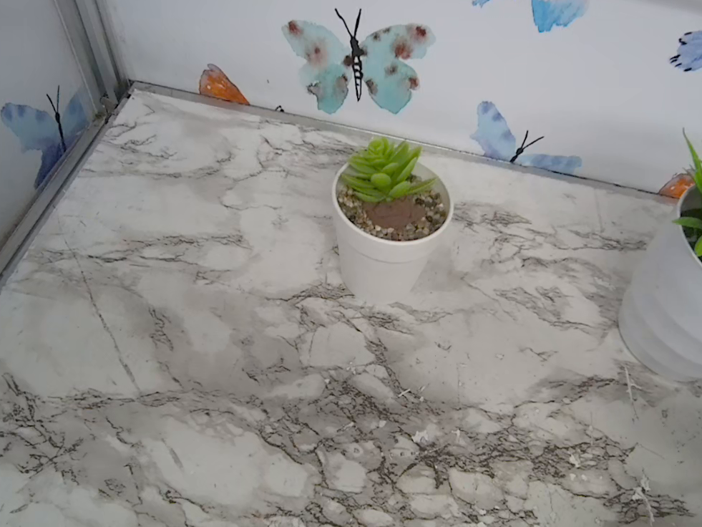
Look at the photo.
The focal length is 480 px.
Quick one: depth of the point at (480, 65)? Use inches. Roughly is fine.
20 in from the camera.
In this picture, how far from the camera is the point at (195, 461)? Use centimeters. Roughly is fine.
Its depth is about 32 cm.
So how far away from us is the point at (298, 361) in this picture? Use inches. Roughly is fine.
Somewhere near 15 in.
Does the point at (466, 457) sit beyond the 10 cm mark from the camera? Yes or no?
Yes.
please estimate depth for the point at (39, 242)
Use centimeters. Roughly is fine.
Close to 42 cm.
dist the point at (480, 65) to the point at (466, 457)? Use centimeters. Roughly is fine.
Straight line: 37 cm.
